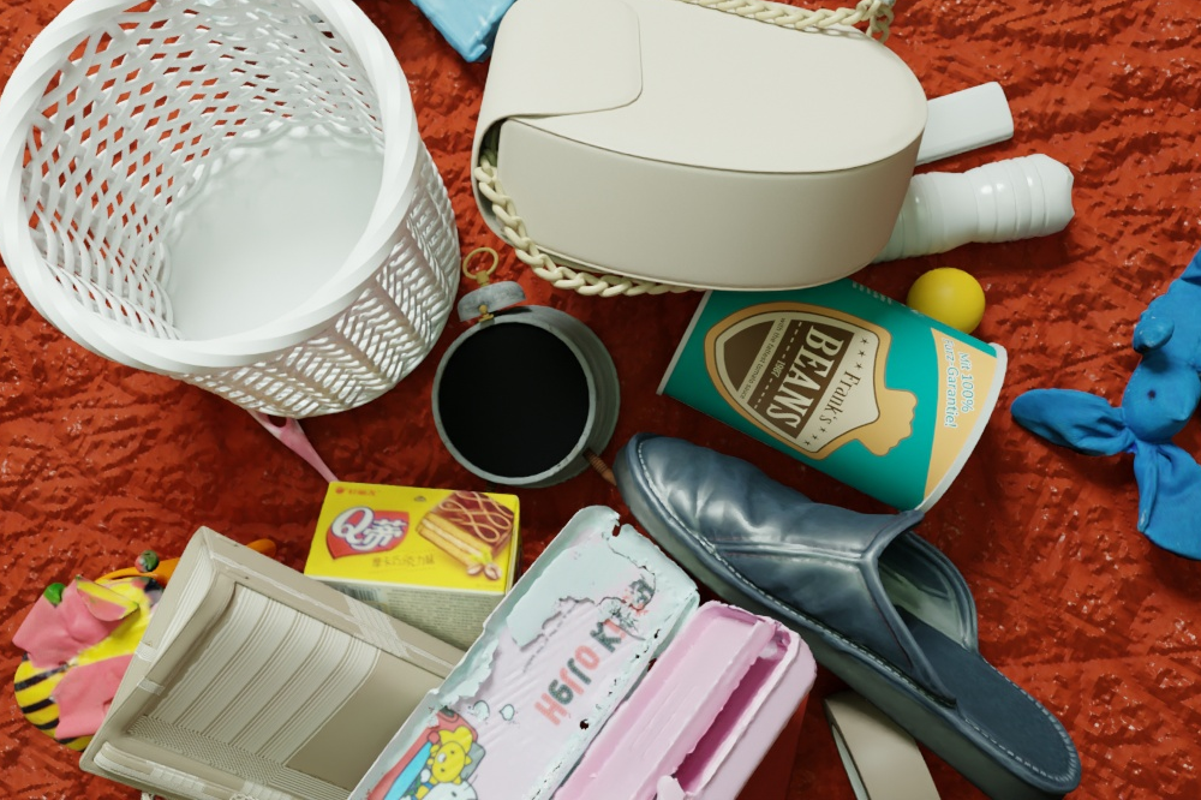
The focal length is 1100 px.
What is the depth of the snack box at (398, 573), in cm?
58.9
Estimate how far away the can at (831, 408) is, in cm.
57.3
